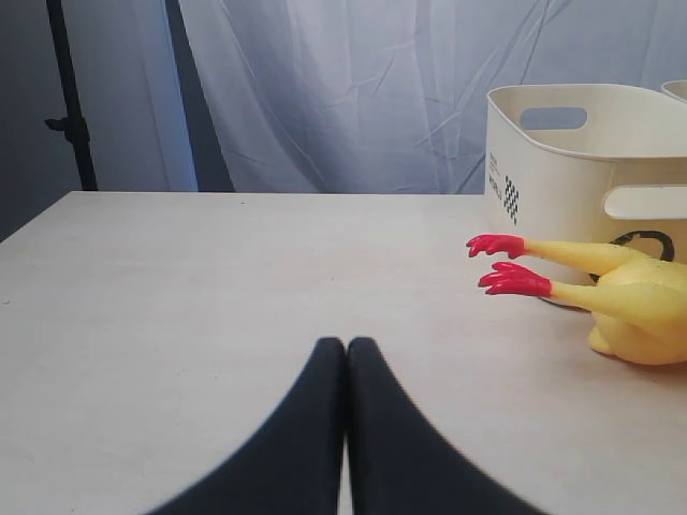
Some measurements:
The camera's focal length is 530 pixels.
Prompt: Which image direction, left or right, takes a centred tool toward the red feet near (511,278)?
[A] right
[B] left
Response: A

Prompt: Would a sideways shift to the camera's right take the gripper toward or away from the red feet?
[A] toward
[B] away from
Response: A

